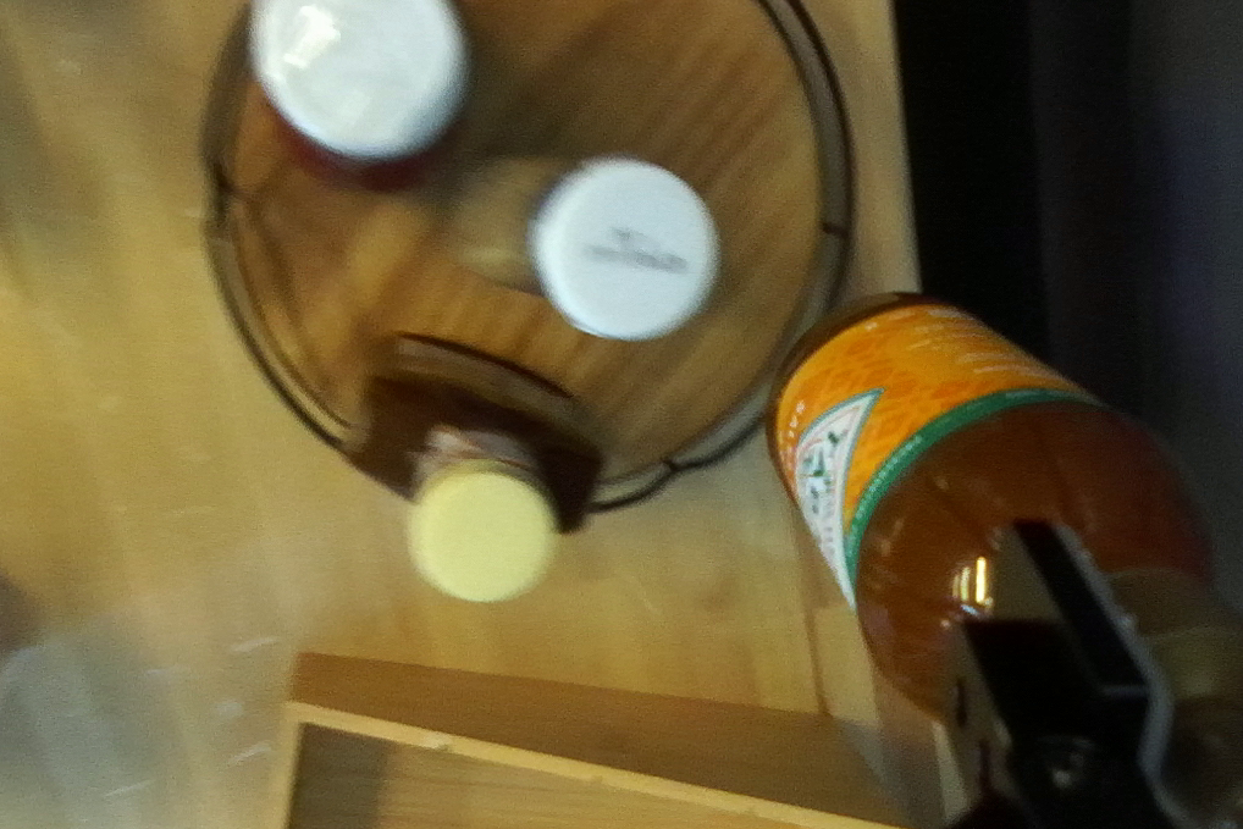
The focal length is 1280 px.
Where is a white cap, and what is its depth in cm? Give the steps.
Location: (619, 243)
Edge pixels: (564, 178), (686, 320)
Apparent size = sqrt((686 - 564)^2 + (320 - 178)^2) = 187 px
Real size: about 4.3 cm
Distance from the camera = focal length * real size / apparent size = 1280 * 4.3 / 187 = 29.4 cm
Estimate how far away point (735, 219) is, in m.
0.512
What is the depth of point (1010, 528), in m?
0.170
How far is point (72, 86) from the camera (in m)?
0.473
